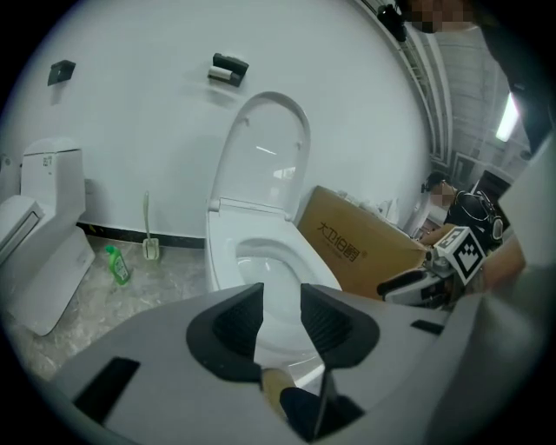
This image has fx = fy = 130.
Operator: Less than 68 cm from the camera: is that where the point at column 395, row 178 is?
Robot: no
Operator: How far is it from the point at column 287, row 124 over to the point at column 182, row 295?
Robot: Best guess: 94.5 cm.
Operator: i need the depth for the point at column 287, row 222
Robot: 61.3 cm or so.
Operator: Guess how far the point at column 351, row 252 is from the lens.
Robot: The point at column 351, row 252 sits about 65.6 cm away.
